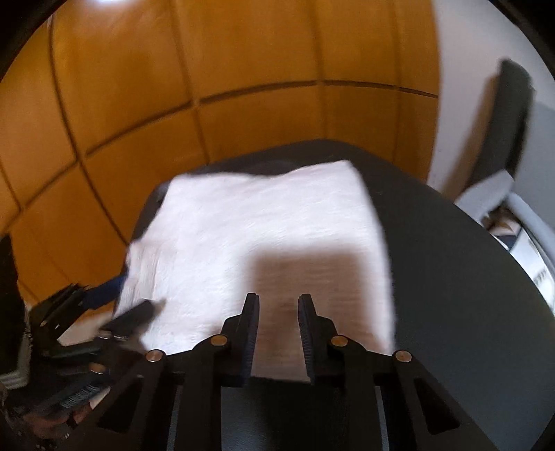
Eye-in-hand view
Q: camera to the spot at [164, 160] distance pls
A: 567 millimeters or so.
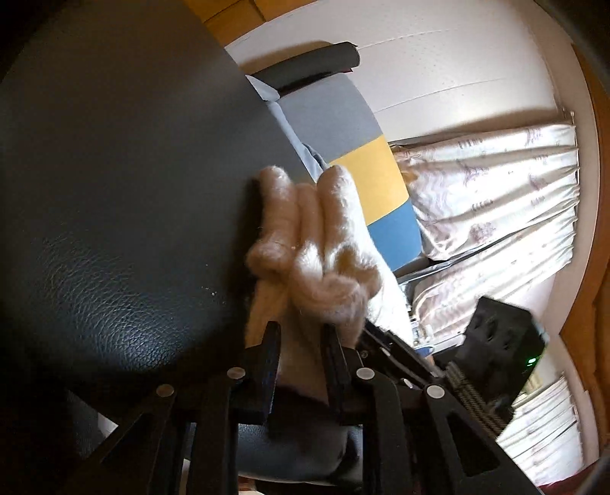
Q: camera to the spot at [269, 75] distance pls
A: 838 millimeters or so.
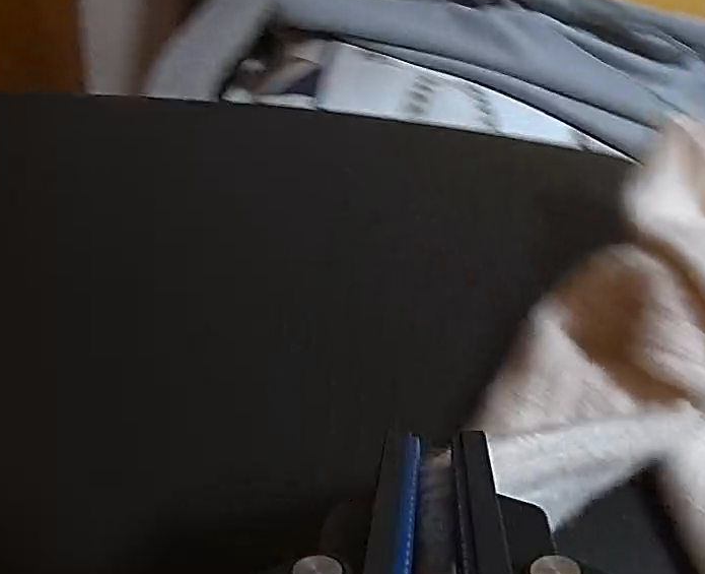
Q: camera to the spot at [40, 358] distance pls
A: 340 millimeters or so.
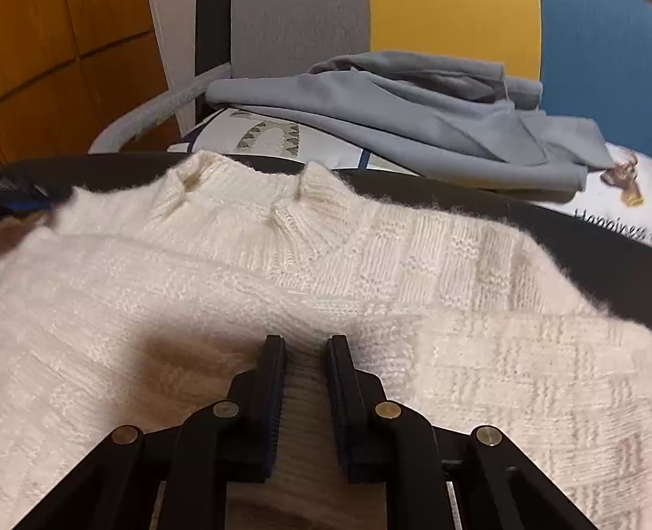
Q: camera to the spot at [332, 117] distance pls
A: 529 millimeters or so.
